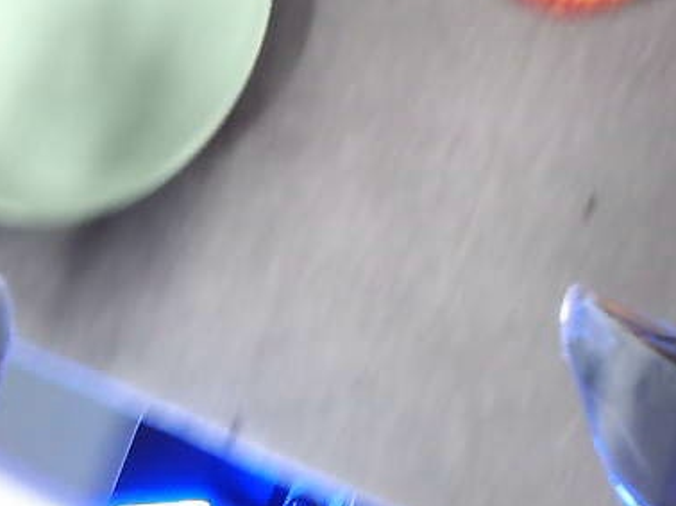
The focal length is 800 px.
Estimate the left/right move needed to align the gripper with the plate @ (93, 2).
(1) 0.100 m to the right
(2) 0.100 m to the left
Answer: 2
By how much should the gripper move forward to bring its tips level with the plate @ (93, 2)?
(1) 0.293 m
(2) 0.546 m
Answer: 1
